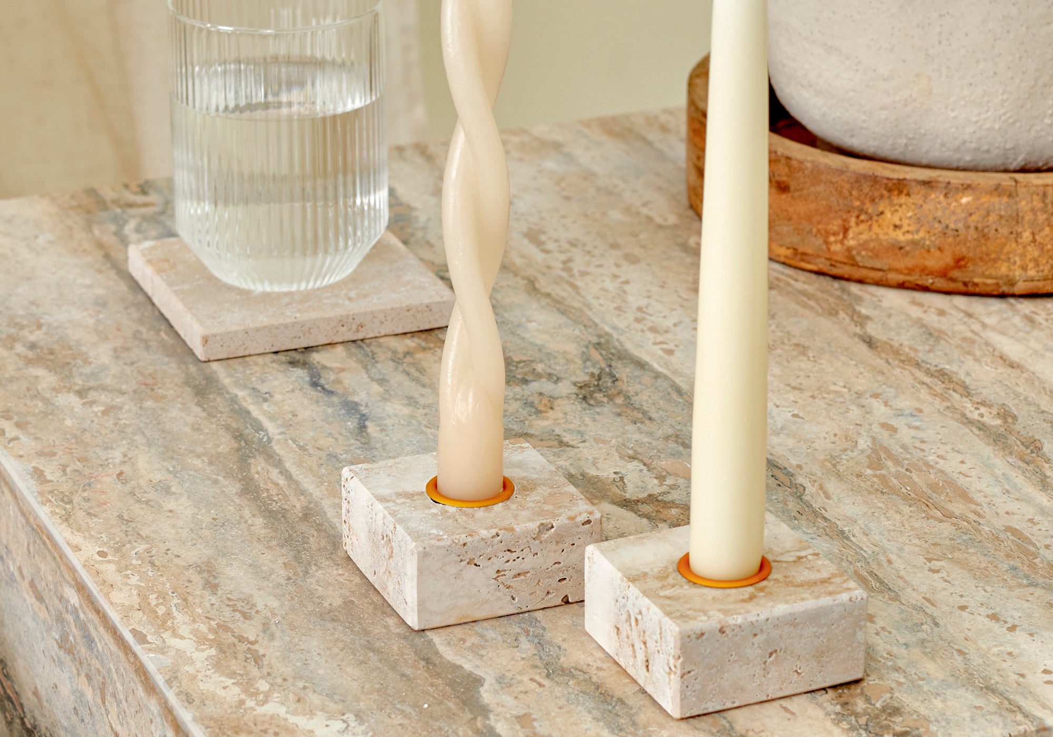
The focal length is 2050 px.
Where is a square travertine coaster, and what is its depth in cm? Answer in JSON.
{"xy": [289, 314], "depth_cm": 79.0}
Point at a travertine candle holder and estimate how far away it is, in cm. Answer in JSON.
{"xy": [724, 622], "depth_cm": 57.3}
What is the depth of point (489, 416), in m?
0.623
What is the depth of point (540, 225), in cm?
90.7
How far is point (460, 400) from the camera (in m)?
0.623
